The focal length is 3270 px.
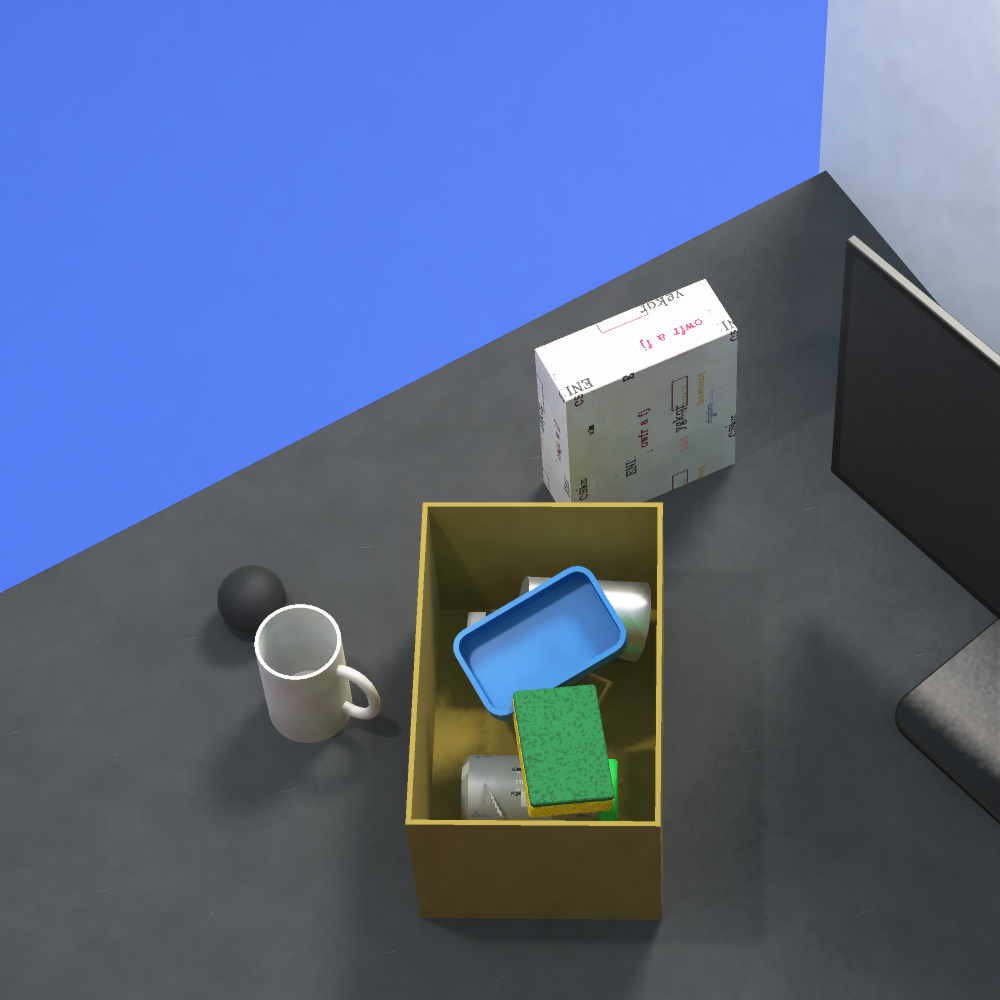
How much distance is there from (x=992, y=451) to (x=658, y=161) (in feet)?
5.39

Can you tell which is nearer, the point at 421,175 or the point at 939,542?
the point at 939,542

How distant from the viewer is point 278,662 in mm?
2805

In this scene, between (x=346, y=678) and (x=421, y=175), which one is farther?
(x=421, y=175)

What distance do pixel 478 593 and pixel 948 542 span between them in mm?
423

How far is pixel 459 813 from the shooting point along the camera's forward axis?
9.048 feet

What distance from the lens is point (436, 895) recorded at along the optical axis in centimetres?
267.4

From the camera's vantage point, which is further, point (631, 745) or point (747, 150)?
point (747, 150)

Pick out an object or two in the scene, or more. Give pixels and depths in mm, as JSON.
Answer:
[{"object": "tray", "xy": [541, 640], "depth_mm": 2712}, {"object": "mug", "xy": [308, 675], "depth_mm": 2713}]

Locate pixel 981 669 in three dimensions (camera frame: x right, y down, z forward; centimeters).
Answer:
(41.2, 14.5, 280.0)

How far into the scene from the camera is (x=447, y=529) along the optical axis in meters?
2.76

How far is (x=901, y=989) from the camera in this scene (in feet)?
8.71

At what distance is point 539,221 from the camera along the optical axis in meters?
4.06

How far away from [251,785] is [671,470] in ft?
1.53

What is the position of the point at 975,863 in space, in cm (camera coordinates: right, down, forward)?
(39.4, 30.2, 271.3)

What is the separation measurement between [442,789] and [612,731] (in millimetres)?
154

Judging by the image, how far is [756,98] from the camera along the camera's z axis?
4.15 m

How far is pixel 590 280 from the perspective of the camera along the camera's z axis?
4.01 metres
